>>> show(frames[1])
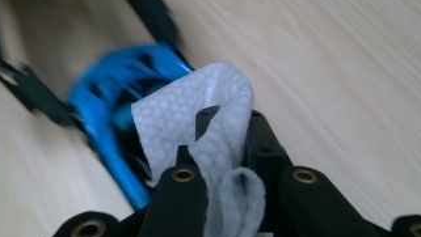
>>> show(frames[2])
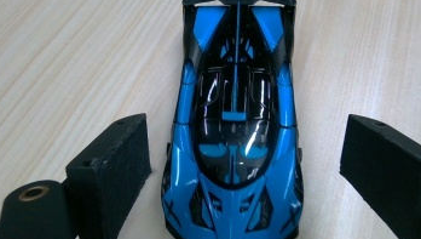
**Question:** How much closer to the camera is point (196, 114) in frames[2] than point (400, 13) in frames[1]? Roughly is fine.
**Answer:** 65 mm

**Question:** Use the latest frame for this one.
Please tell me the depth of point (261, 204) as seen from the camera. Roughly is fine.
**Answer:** Approximately 120 mm

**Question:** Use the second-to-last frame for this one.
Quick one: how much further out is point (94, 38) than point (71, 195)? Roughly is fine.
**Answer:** Approximately 45 mm

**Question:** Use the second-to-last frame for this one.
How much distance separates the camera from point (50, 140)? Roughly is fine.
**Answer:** Approximately 156 mm

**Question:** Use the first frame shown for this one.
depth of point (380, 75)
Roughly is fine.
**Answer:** Approximately 179 mm

